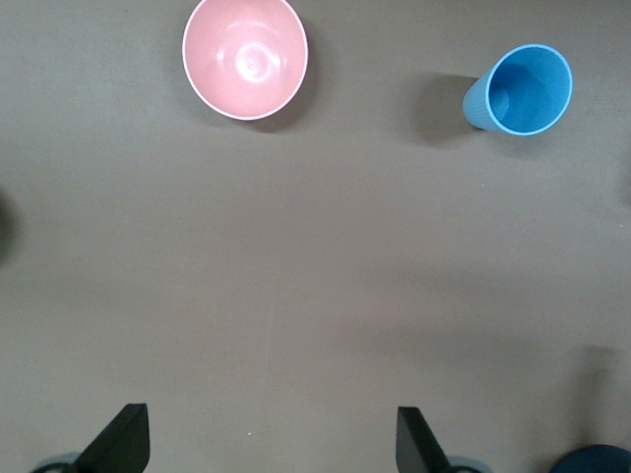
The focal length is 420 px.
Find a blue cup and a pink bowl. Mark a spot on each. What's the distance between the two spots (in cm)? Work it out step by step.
Blue cup: pixel (521, 97), depth ≈ 47.5 cm
Pink bowl: pixel (244, 45), depth ≈ 48.4 cm
Difference in the image plane ≈ 32.2 cm
Depth difference = 48.4 - 47.5 = 0.9 cm
Distance = sqrt(difference in the image plane^2 + depth difference^2) = sqrt(32.2^2 + 0.9^2) = 32.2 cm
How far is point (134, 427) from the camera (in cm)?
13.7
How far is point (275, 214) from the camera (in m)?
0.542
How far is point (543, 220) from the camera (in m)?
0.535
